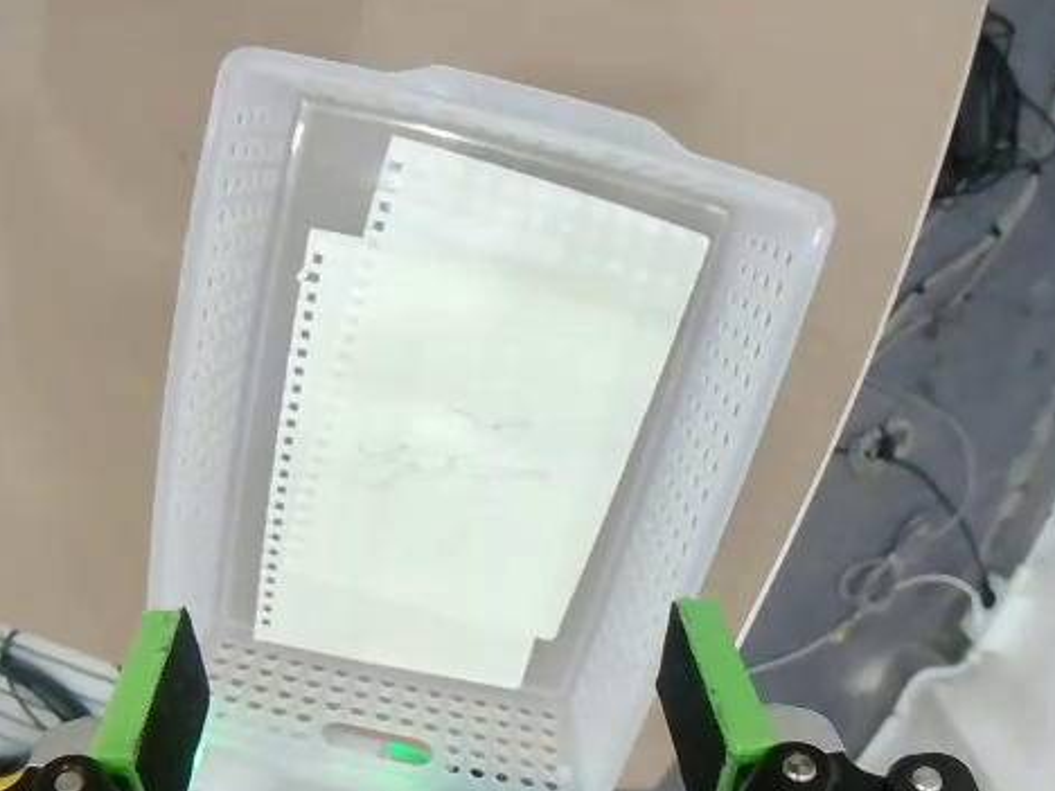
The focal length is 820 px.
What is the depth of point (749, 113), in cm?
32.0
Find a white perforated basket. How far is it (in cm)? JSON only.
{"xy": [300, 129], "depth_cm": 31.7}
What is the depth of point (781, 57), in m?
0.312
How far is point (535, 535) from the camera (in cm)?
38.2
